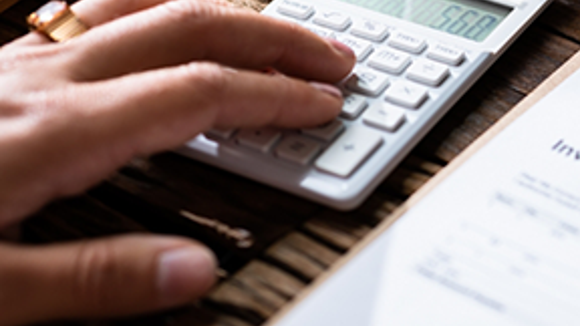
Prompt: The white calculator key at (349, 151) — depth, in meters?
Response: It's roughly 0.523m from the lens.

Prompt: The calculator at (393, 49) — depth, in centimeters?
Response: That's 56.4cm.

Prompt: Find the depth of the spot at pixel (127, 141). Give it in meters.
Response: The spot at pixel (127, 141) sits about 0.499m away.

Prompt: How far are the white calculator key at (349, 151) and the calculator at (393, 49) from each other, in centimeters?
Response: Approximately 5.0cm.

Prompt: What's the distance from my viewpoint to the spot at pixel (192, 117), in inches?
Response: The spot at pixel (192, 117) sits about 20.0in away.

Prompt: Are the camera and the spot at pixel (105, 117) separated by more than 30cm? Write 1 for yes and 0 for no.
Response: 1

